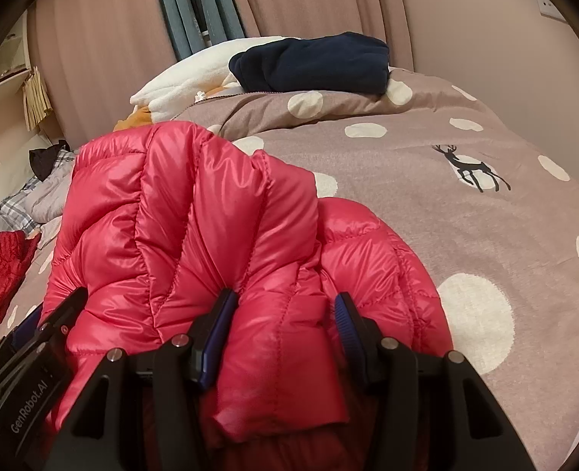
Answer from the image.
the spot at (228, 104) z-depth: 14.7 inches
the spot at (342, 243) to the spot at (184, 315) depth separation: 1.2 inches
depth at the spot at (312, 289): 4.3 inches
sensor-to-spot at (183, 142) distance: 3.9 inches
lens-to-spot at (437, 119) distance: 12.5 inches
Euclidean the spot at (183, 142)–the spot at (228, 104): 13.4 inches
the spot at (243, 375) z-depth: 2.7 inches
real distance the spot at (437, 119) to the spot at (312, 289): 15.7 inches
